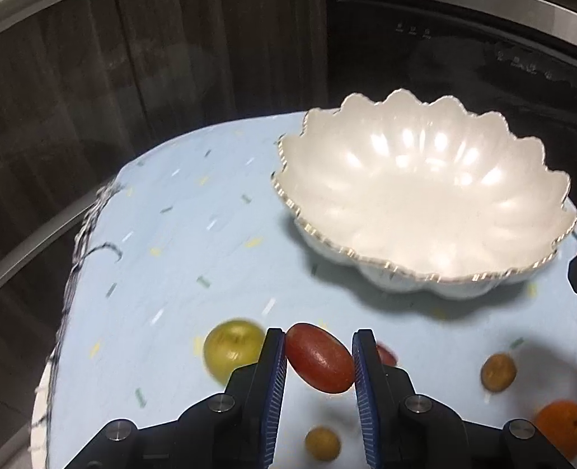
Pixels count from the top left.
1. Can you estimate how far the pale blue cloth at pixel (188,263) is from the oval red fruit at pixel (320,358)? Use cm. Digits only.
22.8
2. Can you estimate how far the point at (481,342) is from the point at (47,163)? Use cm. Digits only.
58.3
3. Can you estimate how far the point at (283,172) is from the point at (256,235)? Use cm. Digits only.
6.7
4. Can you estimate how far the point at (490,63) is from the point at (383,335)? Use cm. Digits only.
46.7
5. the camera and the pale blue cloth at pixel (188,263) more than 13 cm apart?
Yes
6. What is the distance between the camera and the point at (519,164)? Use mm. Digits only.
305
